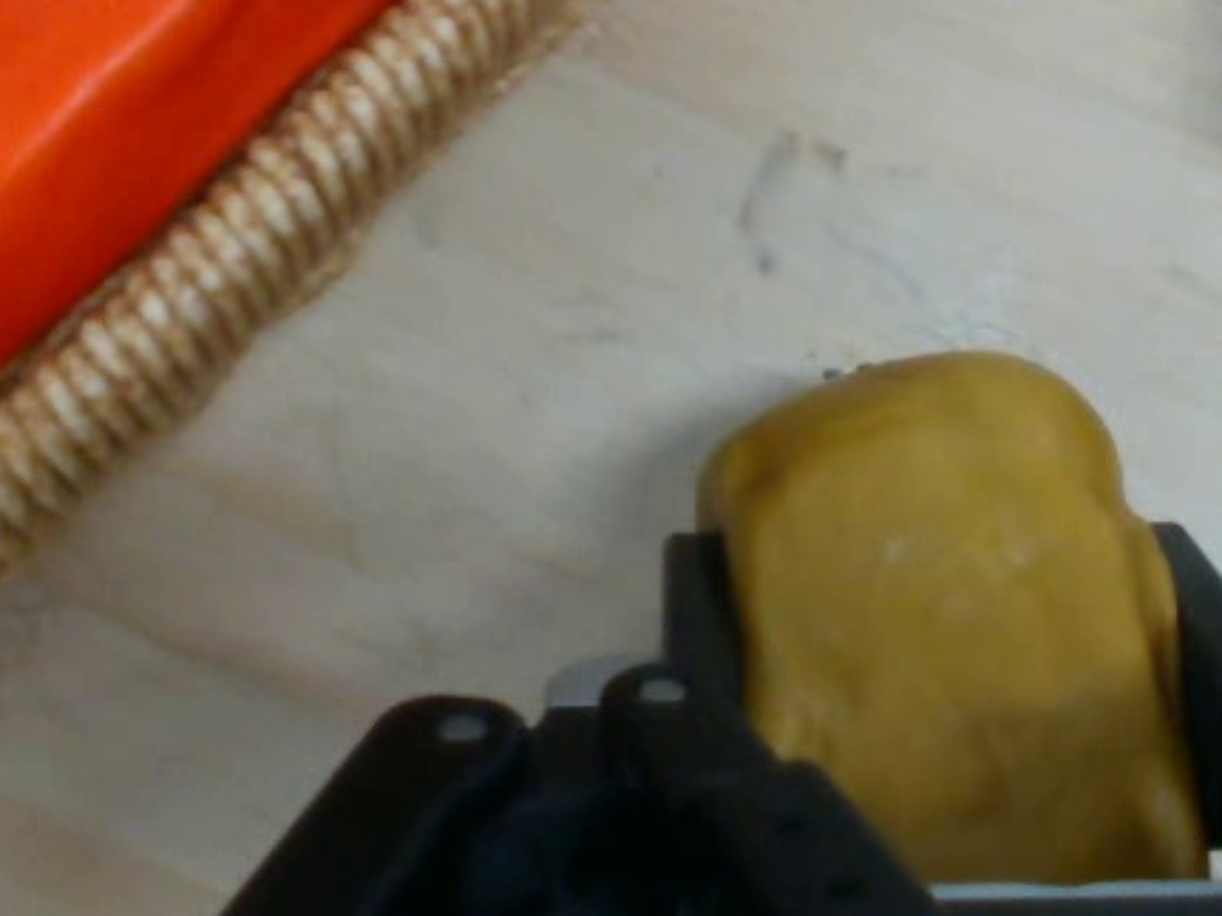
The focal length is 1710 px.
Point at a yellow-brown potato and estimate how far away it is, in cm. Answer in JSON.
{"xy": [962, 611], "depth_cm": 16.9}
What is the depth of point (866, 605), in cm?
17.1
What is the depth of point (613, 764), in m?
0.14
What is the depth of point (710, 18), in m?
0.25
